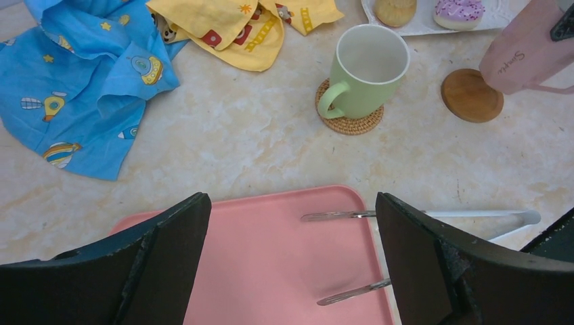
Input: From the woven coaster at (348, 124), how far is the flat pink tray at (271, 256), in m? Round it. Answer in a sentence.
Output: I'd say 0.20 meters.
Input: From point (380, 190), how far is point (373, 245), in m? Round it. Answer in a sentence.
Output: I'd say 0.07 meters.
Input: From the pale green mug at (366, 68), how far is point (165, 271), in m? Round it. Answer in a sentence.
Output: I'd say 0.35 meters.
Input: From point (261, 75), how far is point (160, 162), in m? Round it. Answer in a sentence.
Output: I'd say 0.19 meters.
